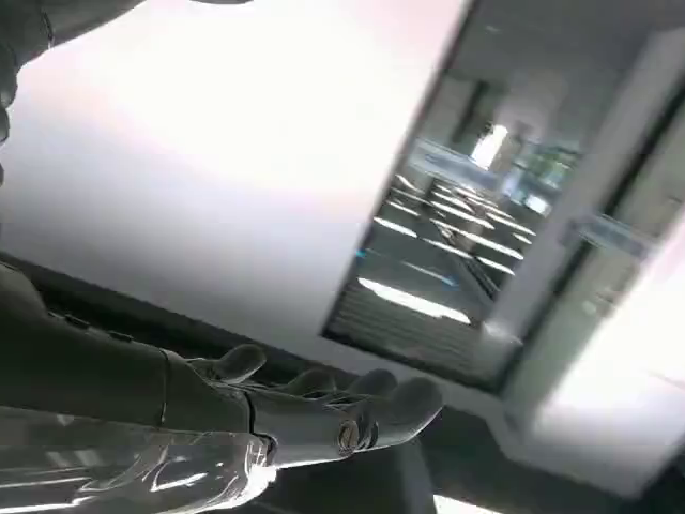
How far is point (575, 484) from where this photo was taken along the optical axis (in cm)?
330.1

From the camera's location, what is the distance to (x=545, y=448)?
314.6cm

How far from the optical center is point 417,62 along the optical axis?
2.385m

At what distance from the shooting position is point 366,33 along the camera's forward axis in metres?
2.311

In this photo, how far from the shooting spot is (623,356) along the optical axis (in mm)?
2834

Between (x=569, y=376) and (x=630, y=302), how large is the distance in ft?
1.886

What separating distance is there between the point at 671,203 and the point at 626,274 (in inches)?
17.44

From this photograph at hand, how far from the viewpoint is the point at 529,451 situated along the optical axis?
10.355 ft

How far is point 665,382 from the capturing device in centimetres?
291.0

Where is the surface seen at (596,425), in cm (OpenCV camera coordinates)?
(163.1, 108.7, 305.7)

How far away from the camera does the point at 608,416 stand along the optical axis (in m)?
3.023

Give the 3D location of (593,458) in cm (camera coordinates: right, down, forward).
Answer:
(167.5, 135.3, 317.3)

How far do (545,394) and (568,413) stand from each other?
0.565ft

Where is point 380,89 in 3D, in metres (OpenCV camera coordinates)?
(0.193, -0.872, 2.429)

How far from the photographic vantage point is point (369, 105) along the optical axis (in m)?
2.457
